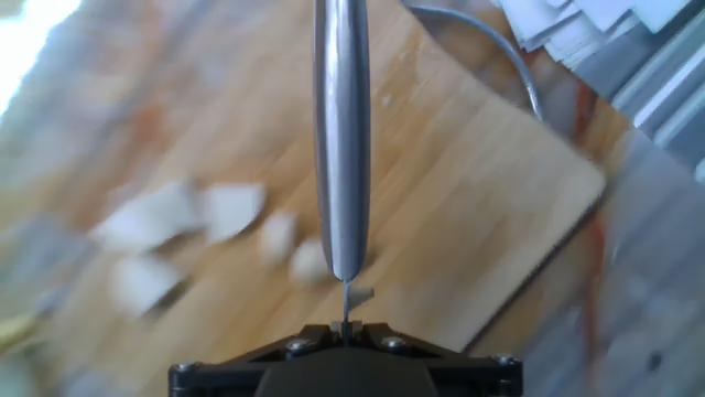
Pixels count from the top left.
Edge to edge, the white radish @ column 278, row 235 spans 0.9 in.
The longest visible dimension of the white radish @ column 278, row 235 is 1.4 in.
Taking depth into account, the wooden cutting board @ column 486, row 188 and the white radish @ column 278, row 235 are 5.4 in apart.
